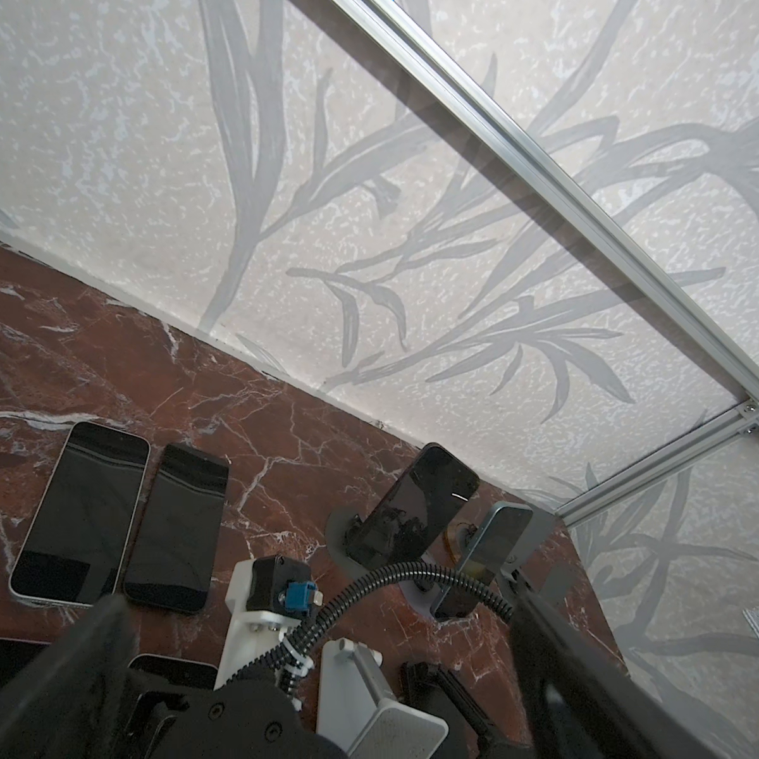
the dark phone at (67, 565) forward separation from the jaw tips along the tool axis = 0.173m.
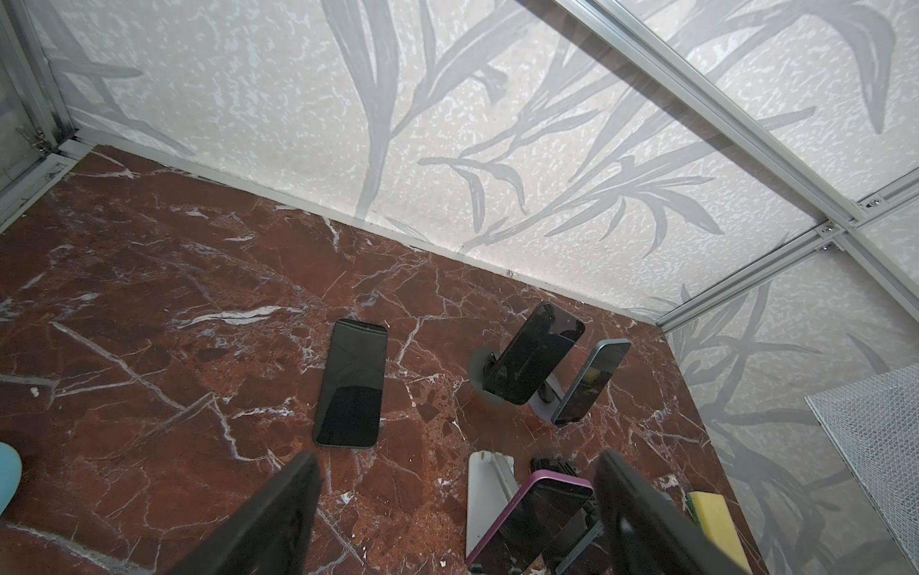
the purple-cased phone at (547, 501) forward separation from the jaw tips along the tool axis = 0.123m.
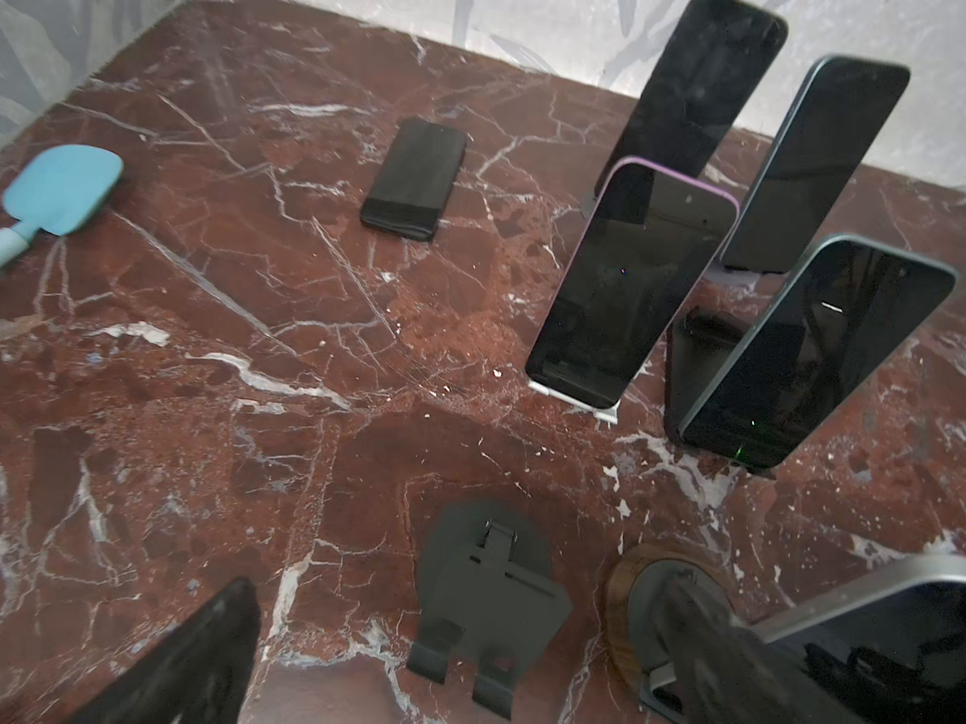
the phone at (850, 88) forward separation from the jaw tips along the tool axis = 0.269m.
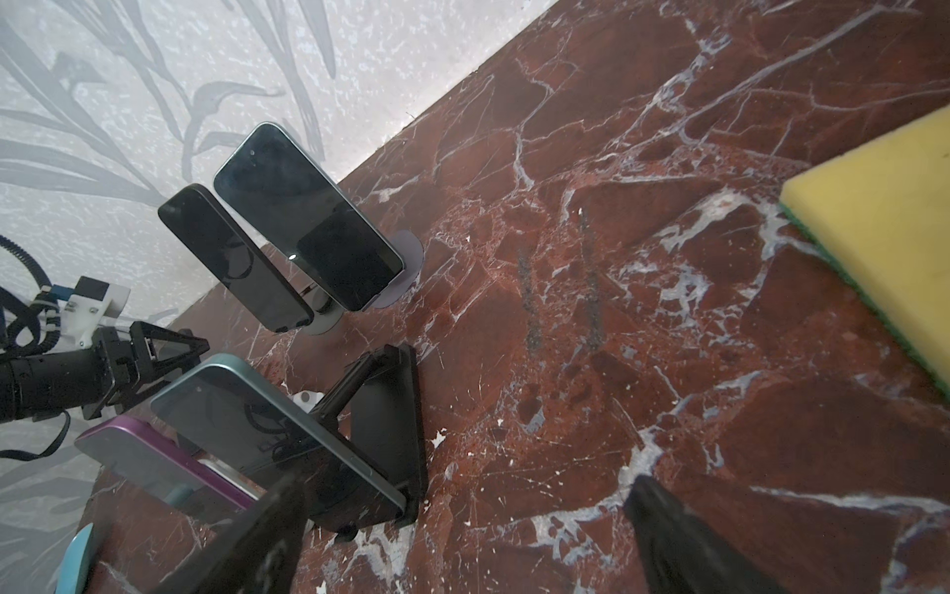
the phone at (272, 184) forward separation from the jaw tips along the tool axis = 0.207m.
